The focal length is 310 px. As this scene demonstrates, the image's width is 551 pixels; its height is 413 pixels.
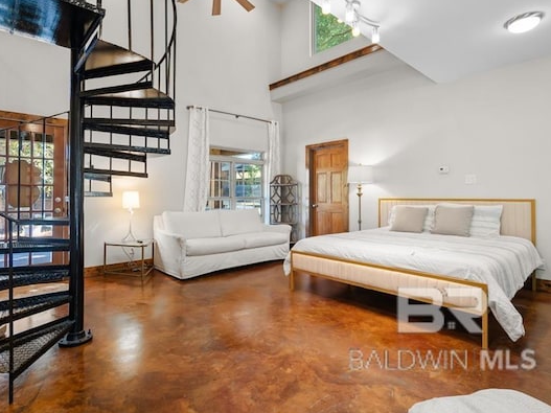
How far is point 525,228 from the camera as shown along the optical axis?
3.71 meters

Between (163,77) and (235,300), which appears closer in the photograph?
(235,300)

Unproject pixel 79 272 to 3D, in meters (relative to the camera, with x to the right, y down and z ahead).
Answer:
(-1.56, 0.53, 2.48)

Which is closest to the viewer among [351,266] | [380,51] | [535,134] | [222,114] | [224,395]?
[224,395]

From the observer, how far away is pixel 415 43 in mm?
3167

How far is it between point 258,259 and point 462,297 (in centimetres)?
310

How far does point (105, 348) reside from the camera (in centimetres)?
227

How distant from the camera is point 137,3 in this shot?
15.3 feet

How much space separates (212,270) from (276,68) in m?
4.55

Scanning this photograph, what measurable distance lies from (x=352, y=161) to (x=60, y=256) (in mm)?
4634

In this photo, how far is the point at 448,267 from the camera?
97.1 inches

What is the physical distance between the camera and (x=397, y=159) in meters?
4.89

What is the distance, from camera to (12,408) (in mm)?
1628

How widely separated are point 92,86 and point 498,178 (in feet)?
18.0

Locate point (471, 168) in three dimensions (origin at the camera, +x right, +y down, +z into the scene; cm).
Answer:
(257, -50, 414)

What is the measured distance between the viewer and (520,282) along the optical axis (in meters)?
2.77

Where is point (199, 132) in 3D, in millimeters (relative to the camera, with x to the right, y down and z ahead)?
(-1330, -1291, 5394)

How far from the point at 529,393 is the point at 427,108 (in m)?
3.81

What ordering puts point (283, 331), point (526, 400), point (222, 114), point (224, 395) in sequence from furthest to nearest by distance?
point (222, 114), point (283, 331), point (224, 395), point (526, 400)

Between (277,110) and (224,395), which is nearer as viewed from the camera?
(224,395)

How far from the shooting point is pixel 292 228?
6532 millimetres

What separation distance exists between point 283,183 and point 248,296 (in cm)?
341

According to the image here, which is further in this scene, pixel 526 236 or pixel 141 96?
pixel 526 236
